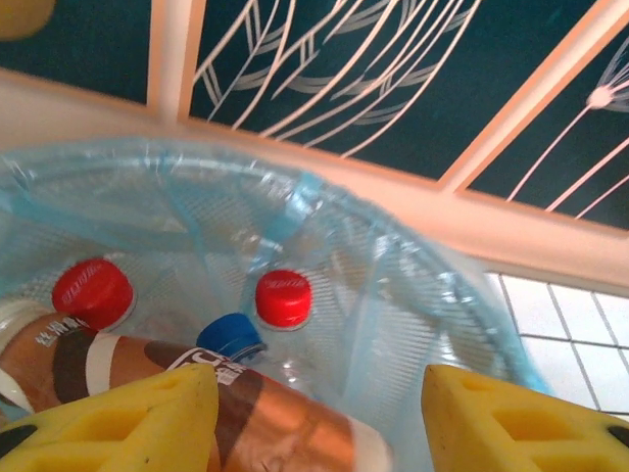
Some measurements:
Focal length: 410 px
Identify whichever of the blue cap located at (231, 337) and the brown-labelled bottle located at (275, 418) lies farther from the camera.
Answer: blue cap
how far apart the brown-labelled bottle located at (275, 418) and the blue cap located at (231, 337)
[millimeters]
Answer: 82
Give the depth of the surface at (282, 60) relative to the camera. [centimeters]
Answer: 37.3
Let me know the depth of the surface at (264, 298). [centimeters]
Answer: 20.8
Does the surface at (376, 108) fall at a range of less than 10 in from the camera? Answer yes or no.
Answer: no
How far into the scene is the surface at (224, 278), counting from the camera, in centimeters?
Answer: 21.6
